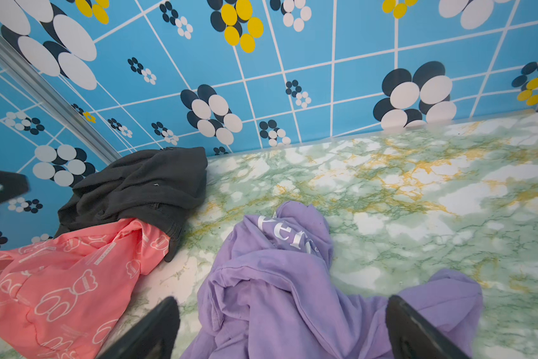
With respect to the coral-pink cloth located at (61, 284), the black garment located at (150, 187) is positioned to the right in the frame.
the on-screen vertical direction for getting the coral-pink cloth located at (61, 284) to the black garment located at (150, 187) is up
